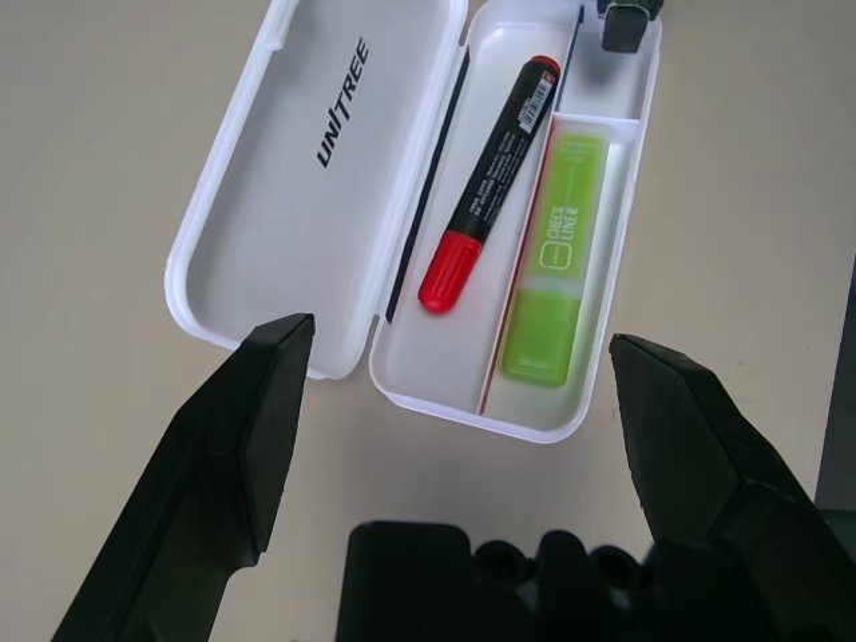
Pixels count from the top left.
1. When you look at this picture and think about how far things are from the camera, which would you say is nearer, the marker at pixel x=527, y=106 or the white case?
white case
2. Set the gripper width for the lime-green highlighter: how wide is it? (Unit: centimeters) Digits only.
2.5
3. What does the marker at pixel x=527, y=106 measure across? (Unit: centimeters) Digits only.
1.7
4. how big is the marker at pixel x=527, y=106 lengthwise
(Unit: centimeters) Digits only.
12.5
